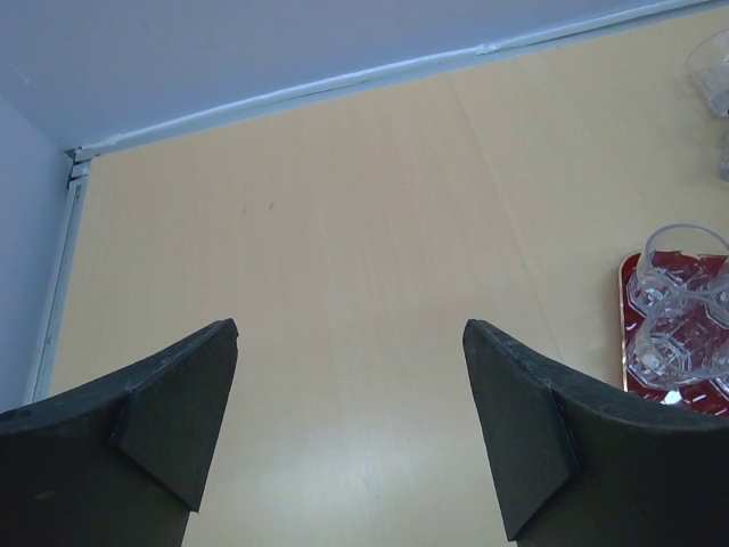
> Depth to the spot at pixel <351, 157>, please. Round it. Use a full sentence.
The distance between the lens and the spot at pixel <351, 157> is 54 cm.
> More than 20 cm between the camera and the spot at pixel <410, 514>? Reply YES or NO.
YES.
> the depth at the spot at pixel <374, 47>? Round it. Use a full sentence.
The distance from the camera to the spot at pixel <374, 47> is 60 cm.
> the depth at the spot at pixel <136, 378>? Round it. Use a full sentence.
Relative to the camera, the spot at pixel <136, 378> sits at a depth of 9 cm.
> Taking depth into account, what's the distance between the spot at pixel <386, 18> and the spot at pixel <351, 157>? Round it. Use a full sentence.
Measured in 3D, the distance from the spot at pixel <386, 18> to the spot at pixel <351, 157> is 19 cm.
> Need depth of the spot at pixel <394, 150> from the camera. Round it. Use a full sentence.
The spot at pixel <394, 150> is at a depth of 53 cm.
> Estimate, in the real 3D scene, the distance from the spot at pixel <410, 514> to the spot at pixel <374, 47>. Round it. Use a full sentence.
The spot at pixel <374, 47> lies at a distance from the spot at pixel <410, 514> of about 56 cm.
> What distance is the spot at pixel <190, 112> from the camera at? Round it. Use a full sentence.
The spot at pixel <190, 112> appears at a camera distance of 63 cm.
